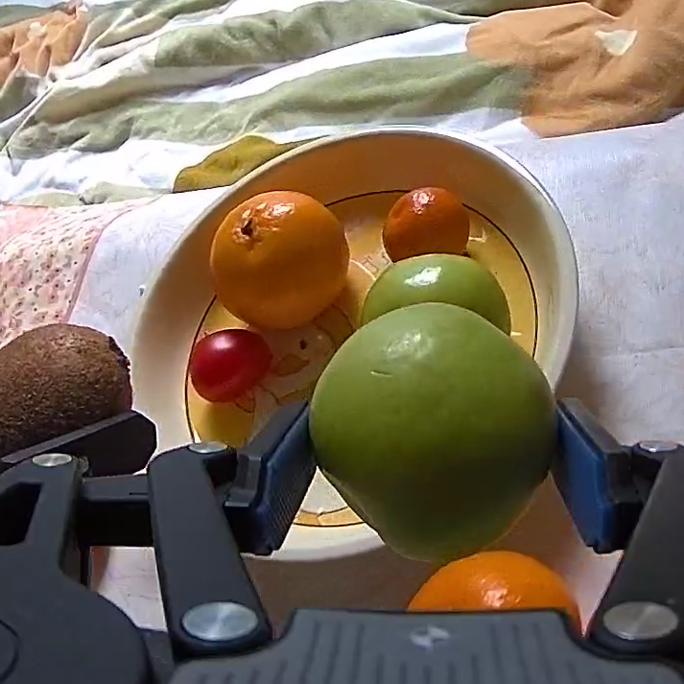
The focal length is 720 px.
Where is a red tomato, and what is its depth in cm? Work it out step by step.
Pixel: (226, 363)
Opposite edges: (211, 333), (246, 391)
Apparent size = sqrt((246 - 211)^2 + (391 - 333)^2) = 68 px
Real size: about 2.9 cm
Depth = focal length * real size / apparent size = 720 * 2.9 / 68 = 30.7 cm
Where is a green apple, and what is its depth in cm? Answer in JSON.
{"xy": [429, 414], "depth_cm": 11.6}
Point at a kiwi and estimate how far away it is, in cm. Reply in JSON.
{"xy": [57, 380], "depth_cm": 18.4}
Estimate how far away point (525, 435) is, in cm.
11.8
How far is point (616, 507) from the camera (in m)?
0.095
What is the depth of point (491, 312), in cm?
24.4
